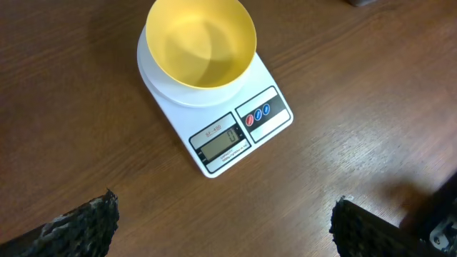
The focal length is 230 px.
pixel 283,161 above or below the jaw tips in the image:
Above.
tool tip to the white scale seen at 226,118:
219 mm.
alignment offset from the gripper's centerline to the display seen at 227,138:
2 mm left and 75 mm down.
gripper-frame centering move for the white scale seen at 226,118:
4 mm left and 52 mm down.
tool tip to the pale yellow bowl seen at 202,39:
248 mm.
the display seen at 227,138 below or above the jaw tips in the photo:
Above.
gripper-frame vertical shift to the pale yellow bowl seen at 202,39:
45 mm up.
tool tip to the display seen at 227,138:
215 mm.
